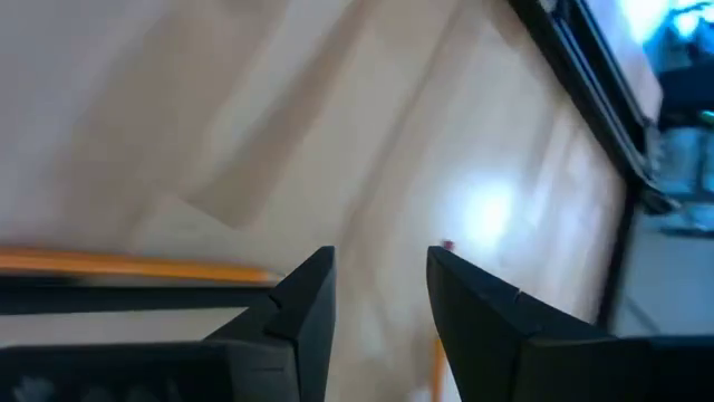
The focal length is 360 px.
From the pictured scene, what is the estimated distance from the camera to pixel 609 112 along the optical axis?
0.430 m

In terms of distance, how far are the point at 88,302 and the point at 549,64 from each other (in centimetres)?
43.9

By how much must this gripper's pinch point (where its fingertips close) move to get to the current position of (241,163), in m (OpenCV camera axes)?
(-0.071, -0.038, 0.086)

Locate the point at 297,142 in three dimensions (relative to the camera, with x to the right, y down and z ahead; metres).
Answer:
(-0.034, -0.034, 0.214)

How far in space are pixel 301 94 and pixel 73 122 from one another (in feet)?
0.370

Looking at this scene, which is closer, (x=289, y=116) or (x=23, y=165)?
(x=23, y=165)

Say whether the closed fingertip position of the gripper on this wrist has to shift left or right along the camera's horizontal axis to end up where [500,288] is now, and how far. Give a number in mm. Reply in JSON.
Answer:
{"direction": "right", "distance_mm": 21}

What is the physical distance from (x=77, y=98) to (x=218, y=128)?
0.194 ft

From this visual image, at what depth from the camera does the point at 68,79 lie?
15.3 cm

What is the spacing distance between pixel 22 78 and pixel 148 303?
106 millimetres

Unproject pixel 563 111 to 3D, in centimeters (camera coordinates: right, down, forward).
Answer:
(23.3, -9.9, 40.2)

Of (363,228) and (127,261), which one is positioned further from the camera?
(363,228)

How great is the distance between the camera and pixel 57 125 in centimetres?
15.1

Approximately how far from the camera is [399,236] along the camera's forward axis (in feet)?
0.854

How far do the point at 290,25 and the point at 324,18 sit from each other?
0.025 m

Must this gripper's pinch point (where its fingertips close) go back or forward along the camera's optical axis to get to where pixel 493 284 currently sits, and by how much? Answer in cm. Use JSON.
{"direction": "back", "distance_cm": 2.8}

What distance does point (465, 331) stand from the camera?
81mm

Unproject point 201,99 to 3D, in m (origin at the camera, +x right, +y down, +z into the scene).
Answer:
(-0.078, -0.051, 0.184)

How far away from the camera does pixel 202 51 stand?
0.184 m

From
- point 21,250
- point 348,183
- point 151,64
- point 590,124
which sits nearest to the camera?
point 21,250

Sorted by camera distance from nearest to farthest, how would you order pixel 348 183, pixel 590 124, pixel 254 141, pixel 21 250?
pixel 21 250 → pixel 254 141 → pixel 348 183 → pixel 590 124

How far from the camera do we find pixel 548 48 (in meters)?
0.372

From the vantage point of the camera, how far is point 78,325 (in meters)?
0.154

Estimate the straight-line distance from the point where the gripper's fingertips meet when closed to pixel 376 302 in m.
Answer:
0.148

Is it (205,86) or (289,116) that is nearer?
(205,86)

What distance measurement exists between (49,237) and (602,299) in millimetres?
531

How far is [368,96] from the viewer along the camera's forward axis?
0.245 m
